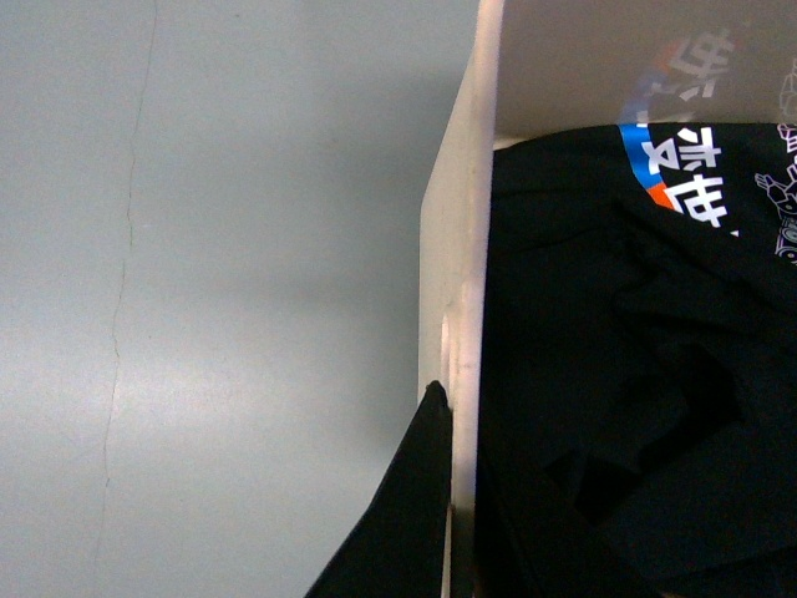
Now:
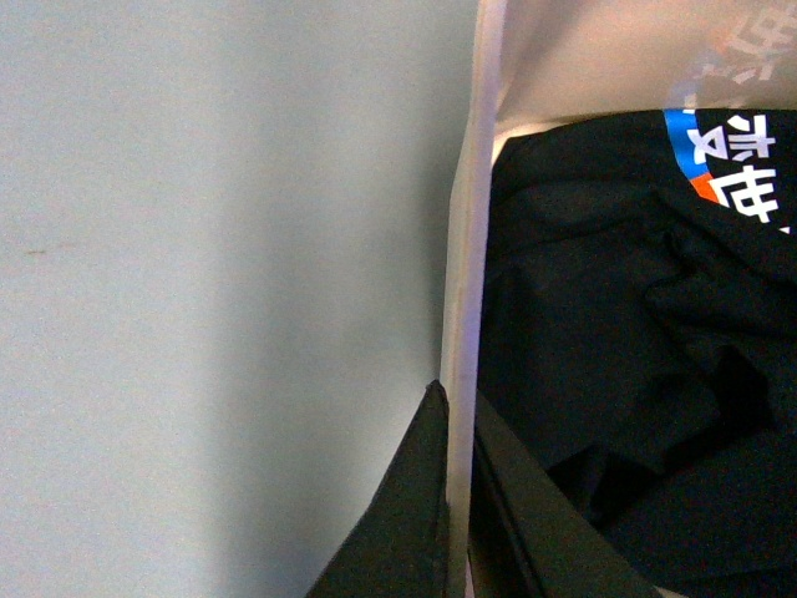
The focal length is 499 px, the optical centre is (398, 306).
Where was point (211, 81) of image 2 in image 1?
[157, 191]
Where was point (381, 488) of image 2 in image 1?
on the gripper
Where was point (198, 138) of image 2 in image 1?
[147, 249]
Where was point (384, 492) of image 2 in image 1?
on the gripper
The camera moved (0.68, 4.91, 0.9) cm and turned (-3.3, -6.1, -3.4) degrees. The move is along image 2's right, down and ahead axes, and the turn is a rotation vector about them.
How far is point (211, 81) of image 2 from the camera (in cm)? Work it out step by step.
Match in image 1: (157, 191)
Lens distortion: small
With the camera's turn undone = (157, 191) rotated by (3.3, 6.1, 3.4) degrees = (224, 154)
Disparity in y = 154 - 81 = 73 px
Pixels from centre = 154 - 306 = -152 px
Depth = (focal length · move down - pixels from centre · move ahead) / disparity = (499 · 4.91 - (-152) · 0.9) / 73 = (2450.09 - (-136.8)) / 73 = 2586.89 / 73 = 35.4 cm
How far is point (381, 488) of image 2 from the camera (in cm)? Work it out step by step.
Match in image 1: it moves with the camera, so can't triangulate
Depth by eye ≈ 7.0 cm
